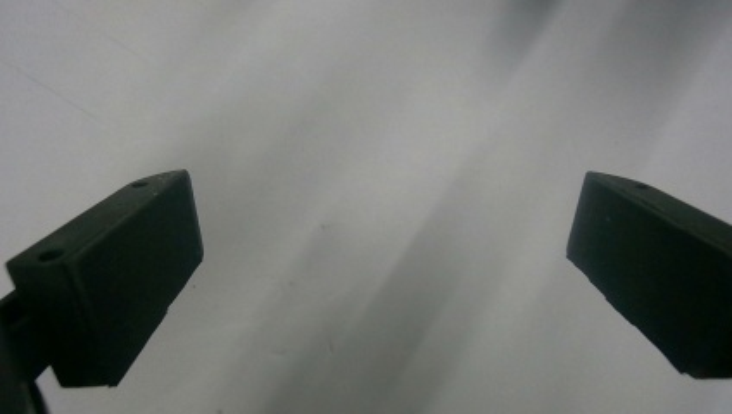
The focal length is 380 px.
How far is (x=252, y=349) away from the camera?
0.429 ft

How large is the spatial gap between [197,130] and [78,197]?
1.93 inches

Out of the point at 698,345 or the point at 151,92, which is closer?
the point at 698,345

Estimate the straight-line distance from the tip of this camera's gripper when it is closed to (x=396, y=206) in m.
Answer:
0.033

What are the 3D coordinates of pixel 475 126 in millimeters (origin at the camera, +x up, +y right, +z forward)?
(32, 43, 146)

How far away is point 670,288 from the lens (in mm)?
66

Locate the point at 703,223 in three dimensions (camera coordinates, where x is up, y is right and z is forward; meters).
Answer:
(-0.003, 0.059, 0.065)

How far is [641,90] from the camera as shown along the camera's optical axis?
0.152m

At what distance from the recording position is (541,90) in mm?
150

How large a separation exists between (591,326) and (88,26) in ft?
0.735

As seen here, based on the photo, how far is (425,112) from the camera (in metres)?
0.146

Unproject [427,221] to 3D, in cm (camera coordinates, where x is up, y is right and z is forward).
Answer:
(-0.5, 2.3, 14.0)

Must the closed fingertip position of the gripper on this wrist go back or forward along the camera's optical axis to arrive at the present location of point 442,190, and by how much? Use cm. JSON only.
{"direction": "forward", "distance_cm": 3.4}

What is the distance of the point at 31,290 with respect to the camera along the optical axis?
0.172 feet

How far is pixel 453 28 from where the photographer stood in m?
0.152

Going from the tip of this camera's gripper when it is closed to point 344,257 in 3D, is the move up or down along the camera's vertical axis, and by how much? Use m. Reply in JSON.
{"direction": "down", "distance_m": 0.023}

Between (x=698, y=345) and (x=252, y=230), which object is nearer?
(x=698, y=345)

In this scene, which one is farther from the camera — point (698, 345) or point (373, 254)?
point (373, 254)

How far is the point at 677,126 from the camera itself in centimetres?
15.0

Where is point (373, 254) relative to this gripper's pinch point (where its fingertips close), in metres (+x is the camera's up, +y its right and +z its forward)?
(-0.022, -0.002, 0.030)

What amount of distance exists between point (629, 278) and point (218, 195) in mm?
126

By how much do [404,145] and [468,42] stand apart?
0.170 ft

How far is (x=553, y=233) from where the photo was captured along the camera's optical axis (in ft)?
0.463

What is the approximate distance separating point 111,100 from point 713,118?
0.239 m

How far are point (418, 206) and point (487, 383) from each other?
0.223 feet
